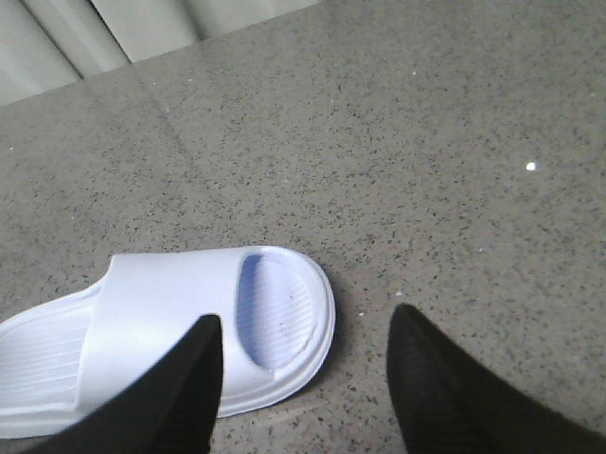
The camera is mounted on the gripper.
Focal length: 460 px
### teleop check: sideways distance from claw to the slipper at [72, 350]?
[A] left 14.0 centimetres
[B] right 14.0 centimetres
[A]

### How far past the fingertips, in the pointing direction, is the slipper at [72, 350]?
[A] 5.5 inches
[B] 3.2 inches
[A]

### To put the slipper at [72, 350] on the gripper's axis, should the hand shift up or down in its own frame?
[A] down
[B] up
[A]

